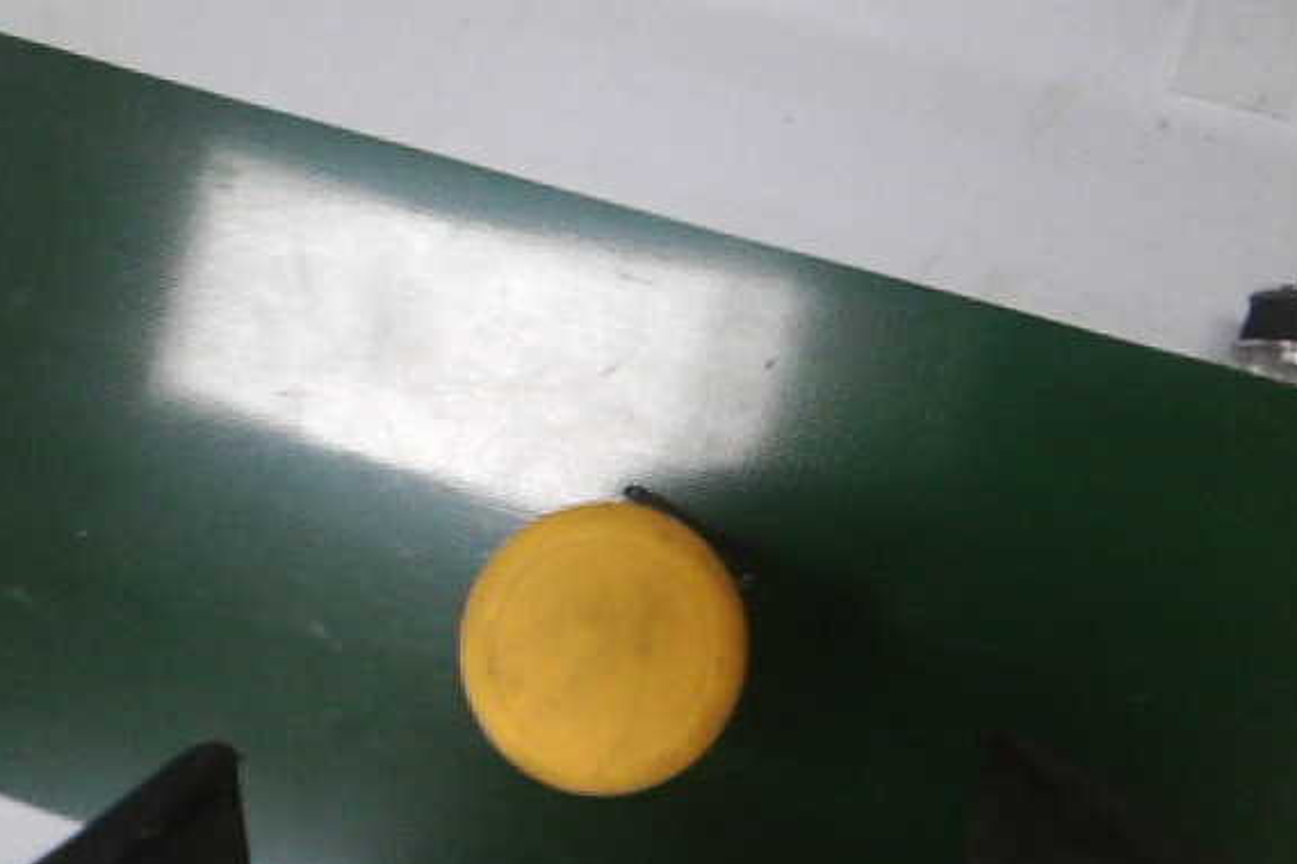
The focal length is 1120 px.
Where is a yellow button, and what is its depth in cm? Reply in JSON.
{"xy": [602, 644], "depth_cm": 14.6}
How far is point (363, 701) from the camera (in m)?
0.226
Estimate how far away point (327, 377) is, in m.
0.228
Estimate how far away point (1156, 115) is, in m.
0.281
